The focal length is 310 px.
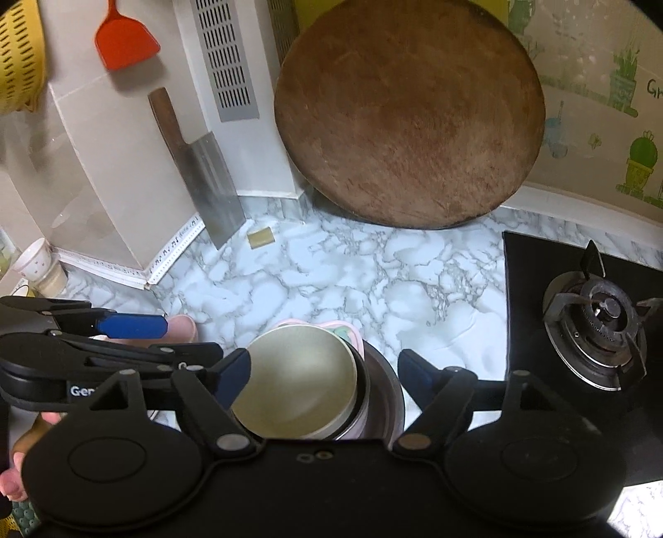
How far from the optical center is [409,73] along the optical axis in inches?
12.17

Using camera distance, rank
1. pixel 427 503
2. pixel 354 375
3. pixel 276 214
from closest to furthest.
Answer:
1. pixel 427 503
2. pixel 354 375
3. pixel 276 214

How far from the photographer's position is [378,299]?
416 millimetres

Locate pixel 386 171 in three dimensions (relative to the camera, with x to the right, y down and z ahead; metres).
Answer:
(0.090, -0.164, 0.434)

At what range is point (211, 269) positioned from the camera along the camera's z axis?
1.661 ft

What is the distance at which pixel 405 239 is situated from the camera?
49.3 cm

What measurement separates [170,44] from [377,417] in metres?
0.583

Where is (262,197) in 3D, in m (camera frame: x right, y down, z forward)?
(-0.115, -0.155, 0.542)

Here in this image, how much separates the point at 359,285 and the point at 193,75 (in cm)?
44.3

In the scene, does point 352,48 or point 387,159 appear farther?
point 387,159

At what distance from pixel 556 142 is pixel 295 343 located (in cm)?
54.7

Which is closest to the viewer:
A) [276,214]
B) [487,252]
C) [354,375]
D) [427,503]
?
[427,503]

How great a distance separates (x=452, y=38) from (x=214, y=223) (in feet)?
1.552

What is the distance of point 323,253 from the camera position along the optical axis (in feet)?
1.624

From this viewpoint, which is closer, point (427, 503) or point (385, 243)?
point (427, 503)

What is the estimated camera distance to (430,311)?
1.280 feet

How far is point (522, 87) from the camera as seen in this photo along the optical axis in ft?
0.884

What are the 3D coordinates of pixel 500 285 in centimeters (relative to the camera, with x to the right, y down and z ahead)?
(25.5, 0.6, 40.0)

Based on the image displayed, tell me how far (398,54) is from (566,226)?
1.492 ft

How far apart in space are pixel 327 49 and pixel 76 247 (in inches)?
23.07

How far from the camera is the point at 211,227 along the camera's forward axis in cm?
51.6

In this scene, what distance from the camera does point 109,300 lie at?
493 mm

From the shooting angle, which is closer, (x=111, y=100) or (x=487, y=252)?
(x=111, y=100)
